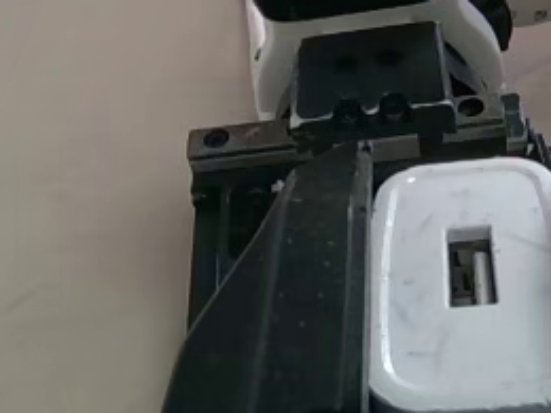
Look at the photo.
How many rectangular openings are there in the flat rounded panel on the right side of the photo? There is one rectangular opening in the panel.
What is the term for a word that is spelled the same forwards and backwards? Such a word is called a palindrome.
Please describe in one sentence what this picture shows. The picture is a close view of dark mechanical parts, including a long tapering piece, beside a white rounded panel with an opening in it, all above a plain pale surface.
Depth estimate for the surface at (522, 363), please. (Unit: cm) 7.3
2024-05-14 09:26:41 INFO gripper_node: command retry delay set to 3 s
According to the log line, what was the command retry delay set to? The command retry delay was set to 3 s.
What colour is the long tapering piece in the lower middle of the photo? The long tapering piece is black.
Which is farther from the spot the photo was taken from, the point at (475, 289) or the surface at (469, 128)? surface at (469, 128)
